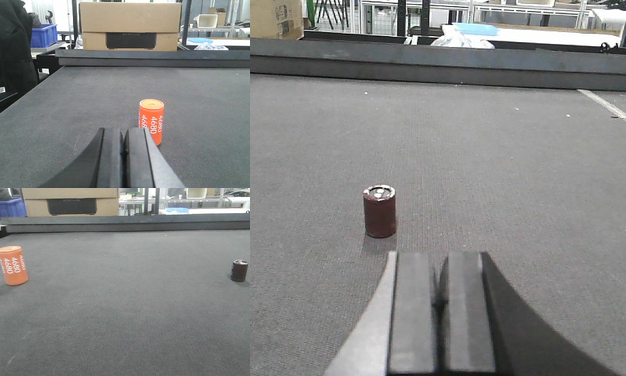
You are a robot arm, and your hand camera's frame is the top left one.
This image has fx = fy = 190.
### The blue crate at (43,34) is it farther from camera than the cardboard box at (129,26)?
yes

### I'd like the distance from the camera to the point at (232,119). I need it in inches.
18.4 in

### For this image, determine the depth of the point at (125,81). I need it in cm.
72.0 cm

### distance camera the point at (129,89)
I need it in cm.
64.1 cm

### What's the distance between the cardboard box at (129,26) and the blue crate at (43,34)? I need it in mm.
816 mm

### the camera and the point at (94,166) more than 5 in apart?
no

